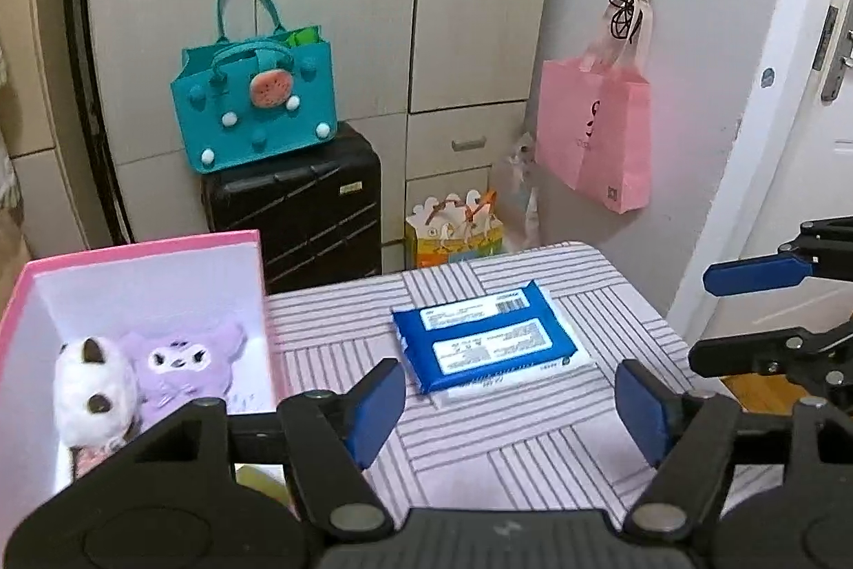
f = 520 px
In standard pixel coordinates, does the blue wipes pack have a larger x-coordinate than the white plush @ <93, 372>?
yes
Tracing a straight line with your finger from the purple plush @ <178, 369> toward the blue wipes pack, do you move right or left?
right
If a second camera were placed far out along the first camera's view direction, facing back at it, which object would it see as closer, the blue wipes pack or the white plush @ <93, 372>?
the blue wipes pack
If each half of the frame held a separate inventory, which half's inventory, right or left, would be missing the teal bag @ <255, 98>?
right
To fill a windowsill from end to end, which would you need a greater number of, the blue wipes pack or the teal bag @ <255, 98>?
the blue wipes pack
